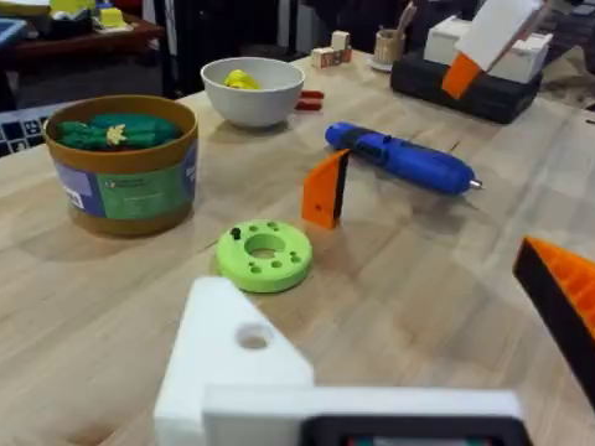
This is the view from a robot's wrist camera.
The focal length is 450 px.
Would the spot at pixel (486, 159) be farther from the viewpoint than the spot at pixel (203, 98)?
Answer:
No.
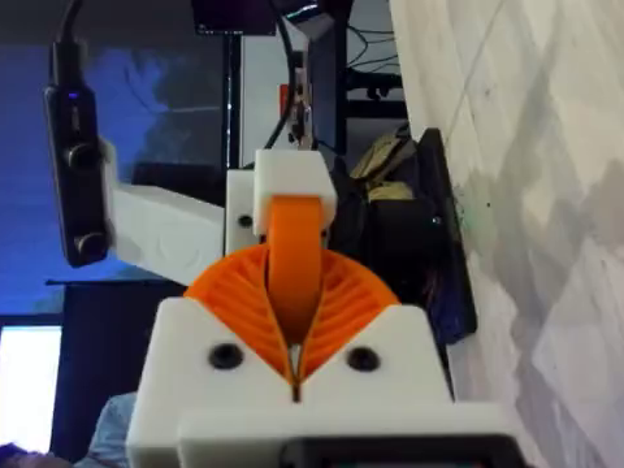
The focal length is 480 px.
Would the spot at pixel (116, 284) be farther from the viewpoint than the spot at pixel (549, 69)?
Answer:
Yes.
